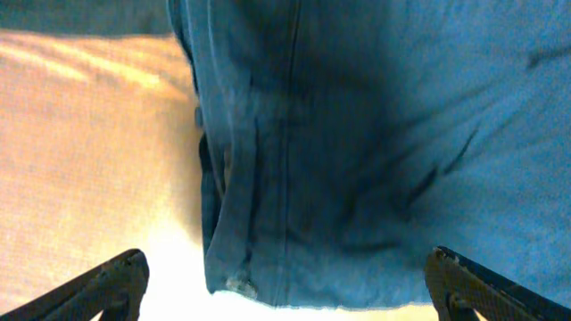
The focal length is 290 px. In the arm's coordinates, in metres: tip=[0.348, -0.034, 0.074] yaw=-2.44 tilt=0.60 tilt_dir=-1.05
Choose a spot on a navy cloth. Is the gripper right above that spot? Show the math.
Navy cloth: pixel (385, 105)
Where the gripper would land: (270, 234)
Gap right in the image ≈ 0.075 m
Gap up in the image ≈ 0.082 m
Image right, in the arm's axes = (cos(yaw), sin(yaw)) = (cos(-2.44), sin(-2.44)) = (-0.764, -0.645)
Image up, in the arm's axes = (-sin(yaw), cos(yaw)) = (0.645, -0.764)
Move = gap right × image right + gap up × image up = 0.075 × (-0.764, -0.645) + 0.082 × (0.645, -0.764) = (-0.004, -0.111) m
Target = tip + move = (0.348, -0.034) + (-0.004, -0.111) = (0.344, -0.145) m
Length of the move = √((-0.004)² + (-0.111)²) = 0.111 m
Lined up (within 0.02 m)? 0.111 ≥ 0.02, so no
